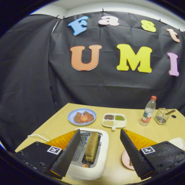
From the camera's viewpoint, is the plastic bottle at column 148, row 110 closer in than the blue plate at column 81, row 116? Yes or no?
Yes.

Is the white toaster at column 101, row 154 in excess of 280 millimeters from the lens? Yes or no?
No.

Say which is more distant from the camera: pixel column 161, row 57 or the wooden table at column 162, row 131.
Pixel column 161, row 57.

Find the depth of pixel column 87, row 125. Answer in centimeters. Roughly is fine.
49 centimeters.

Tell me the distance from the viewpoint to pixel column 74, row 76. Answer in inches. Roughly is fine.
32 inches.

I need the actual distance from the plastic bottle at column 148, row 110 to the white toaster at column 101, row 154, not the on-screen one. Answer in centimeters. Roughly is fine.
41 centimeters.

